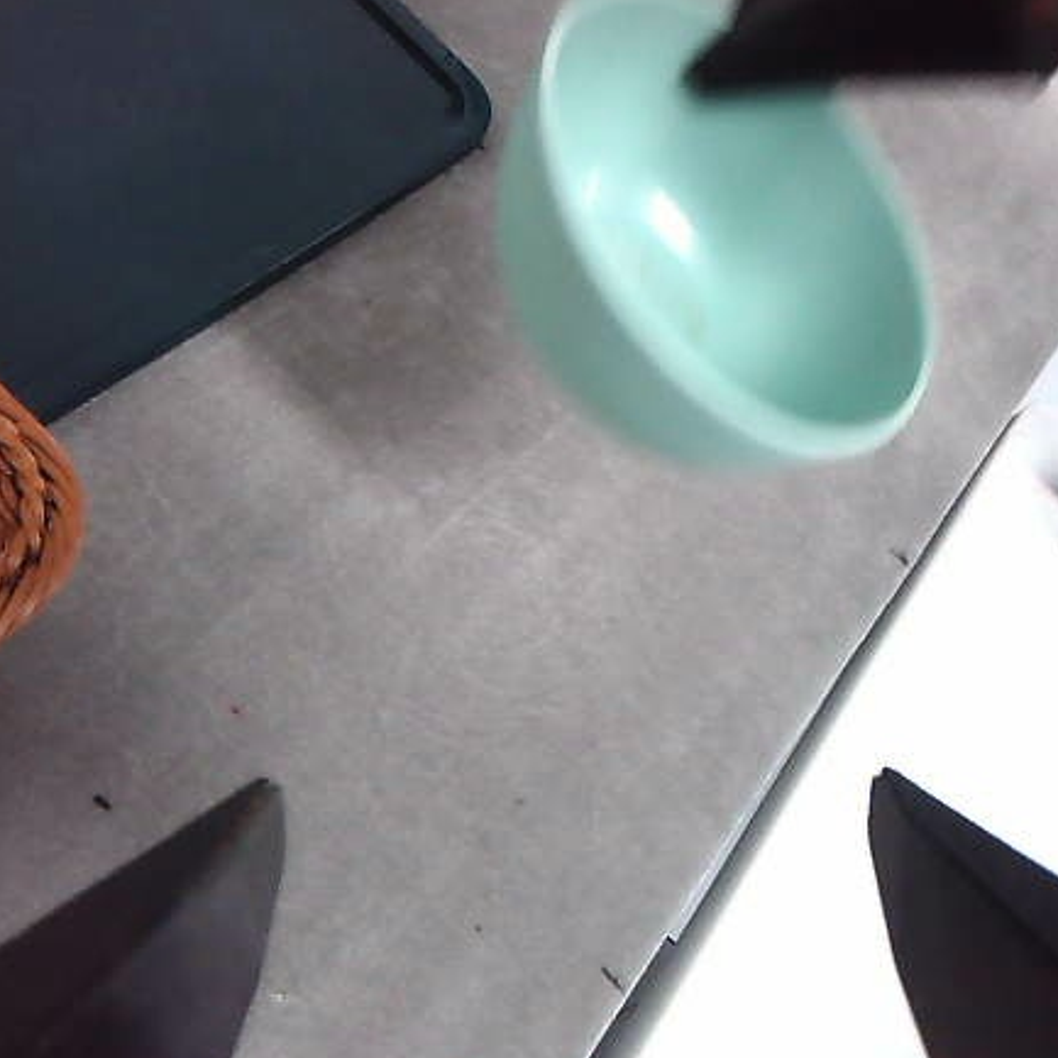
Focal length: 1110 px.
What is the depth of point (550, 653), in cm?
38.1
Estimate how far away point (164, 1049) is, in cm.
9.4
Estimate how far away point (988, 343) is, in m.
0.56
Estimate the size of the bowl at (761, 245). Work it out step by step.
True size ~ 12.4 cm
Edge pixels: (535, 79), (888, 438)
Apparent size = sqrt((888 - 535)**2 + (438 - 79)**2) = 503 px
